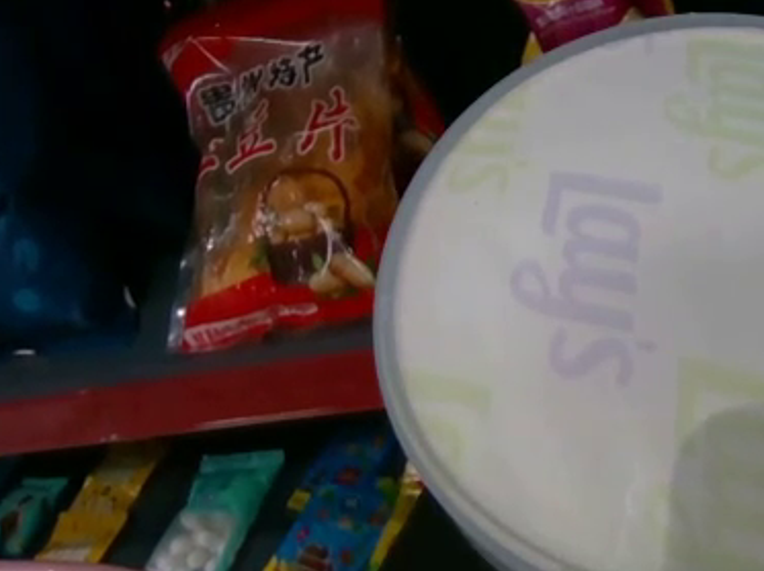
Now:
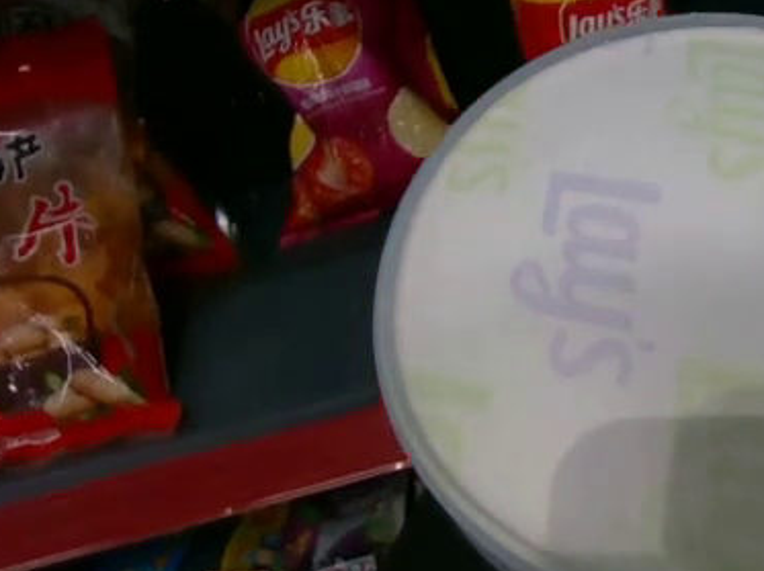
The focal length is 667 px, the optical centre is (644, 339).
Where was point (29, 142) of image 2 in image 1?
[315, 51]
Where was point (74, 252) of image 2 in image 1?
[340, 150]
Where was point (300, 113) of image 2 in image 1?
[534, 31]
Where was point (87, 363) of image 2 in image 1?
[342, 248]
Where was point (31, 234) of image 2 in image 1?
[311, 132]
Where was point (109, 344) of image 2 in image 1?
[361, 235]
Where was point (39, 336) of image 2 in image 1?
[310, 221]
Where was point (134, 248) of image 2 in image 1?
[385, 154]
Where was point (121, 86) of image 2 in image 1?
[387, 4]
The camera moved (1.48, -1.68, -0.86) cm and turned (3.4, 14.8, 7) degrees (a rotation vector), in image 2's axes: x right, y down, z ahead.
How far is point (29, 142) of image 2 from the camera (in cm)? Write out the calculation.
Match in image 1: (315, 51)
Lens distortion: too large to triangulate
Estimated depth ≈ 37.7 cm
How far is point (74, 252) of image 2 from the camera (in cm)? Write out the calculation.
Match in image 1: (340, 150)
Lens distortion: too large to triangulate
Estimated depth ≈ 36.1 cm
